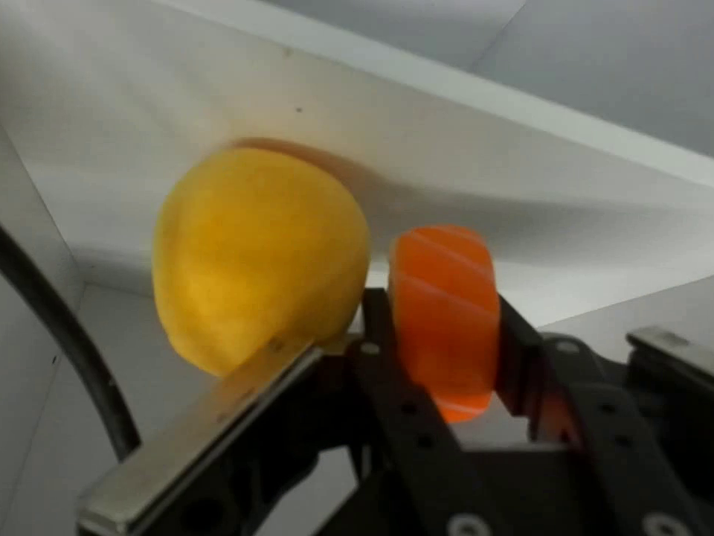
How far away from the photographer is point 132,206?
0.719 ft

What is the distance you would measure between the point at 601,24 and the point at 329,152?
0.723ft

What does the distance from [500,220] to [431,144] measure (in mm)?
46

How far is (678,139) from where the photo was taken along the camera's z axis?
22.4cm

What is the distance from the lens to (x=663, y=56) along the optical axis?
246mm

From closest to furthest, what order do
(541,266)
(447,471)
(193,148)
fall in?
(447,471)
(193,148)
(541,266)

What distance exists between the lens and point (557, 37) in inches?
13.47

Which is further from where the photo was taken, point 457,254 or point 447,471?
point 457,254

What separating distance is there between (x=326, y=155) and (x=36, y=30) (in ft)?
0.258

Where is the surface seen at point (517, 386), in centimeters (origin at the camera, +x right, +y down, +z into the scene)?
(4.0, 3.0, 13.9)

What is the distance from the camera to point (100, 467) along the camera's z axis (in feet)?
1.024

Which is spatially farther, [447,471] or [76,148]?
[76,148]

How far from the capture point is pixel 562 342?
130 mm

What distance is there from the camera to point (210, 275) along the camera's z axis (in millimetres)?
134

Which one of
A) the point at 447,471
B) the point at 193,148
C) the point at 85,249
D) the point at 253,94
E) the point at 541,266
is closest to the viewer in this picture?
the point at 447,471

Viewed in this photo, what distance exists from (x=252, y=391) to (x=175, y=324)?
47 mm

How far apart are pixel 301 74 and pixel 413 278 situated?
60mm

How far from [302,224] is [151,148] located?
6.7cm

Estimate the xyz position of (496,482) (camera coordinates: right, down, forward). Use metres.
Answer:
(0.022, 0.034, 0.088)

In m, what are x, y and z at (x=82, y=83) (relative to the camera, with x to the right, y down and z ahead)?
(-0.075, -0.050, 0.146)

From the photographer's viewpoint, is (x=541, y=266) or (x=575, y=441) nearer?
(x=575, y=441)

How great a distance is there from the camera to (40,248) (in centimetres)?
24.3

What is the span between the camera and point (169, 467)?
3.37 inches
